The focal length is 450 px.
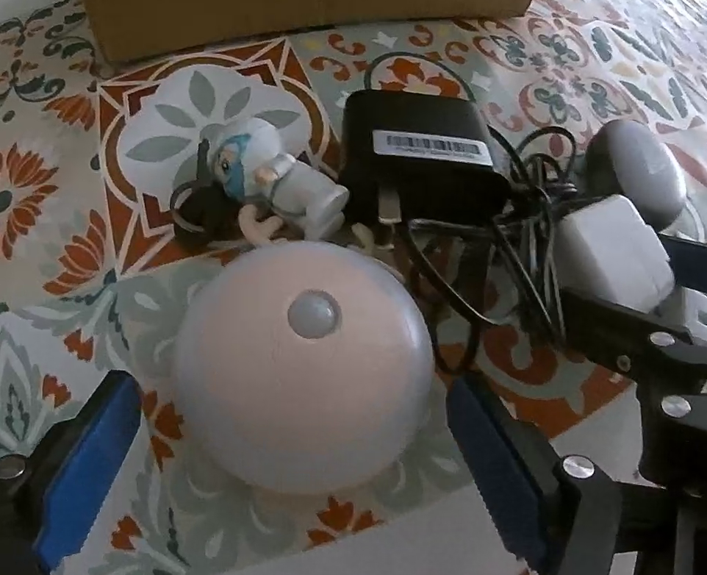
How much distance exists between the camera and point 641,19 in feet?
0.884

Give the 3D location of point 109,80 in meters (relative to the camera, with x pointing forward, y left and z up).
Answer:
(0.166, 0.108, 0.093)

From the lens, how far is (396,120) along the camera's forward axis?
0.140 m

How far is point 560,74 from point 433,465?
20.8cm

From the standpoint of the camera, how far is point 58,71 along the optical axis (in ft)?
0.542

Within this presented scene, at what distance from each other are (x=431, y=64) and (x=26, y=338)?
0.208 m

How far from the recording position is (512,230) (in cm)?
13.5

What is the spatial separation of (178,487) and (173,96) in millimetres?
151

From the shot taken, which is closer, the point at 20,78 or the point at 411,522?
the point at 411,522

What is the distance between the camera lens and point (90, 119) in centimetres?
15.8

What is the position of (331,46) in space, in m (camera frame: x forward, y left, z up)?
(0.190, 0.008, 0.112)

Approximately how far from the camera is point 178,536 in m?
0.114

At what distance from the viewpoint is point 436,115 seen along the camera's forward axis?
143 millimetres

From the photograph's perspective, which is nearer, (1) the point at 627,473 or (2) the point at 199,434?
(2) the point at 199,434

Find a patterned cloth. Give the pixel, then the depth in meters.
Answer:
(5, 198), 0.140 meters

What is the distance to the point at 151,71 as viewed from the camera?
169 mm

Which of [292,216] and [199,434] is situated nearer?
[199,434]

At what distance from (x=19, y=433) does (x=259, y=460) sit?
3.41 inches
